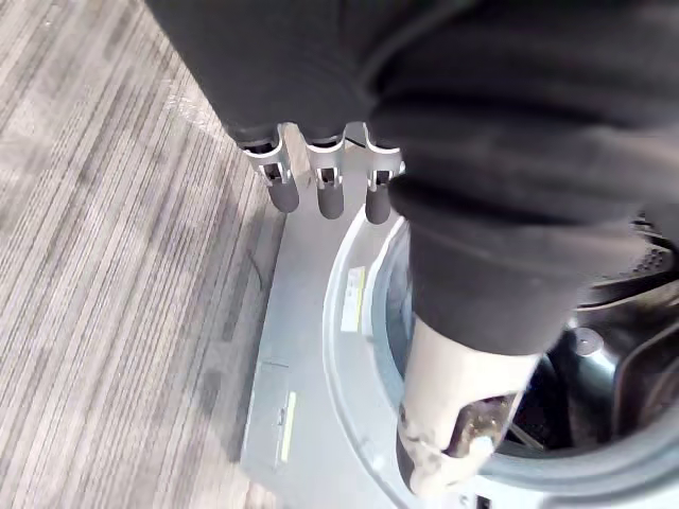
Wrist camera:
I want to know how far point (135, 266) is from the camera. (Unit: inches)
about 18.4 inches
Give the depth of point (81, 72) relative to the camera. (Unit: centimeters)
about 45.4 centimeters
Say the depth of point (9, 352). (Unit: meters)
about 0.371 meters
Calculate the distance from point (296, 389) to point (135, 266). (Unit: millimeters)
about 293 millimeters
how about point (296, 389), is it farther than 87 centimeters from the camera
no
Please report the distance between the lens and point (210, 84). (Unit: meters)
about 0.068 meters
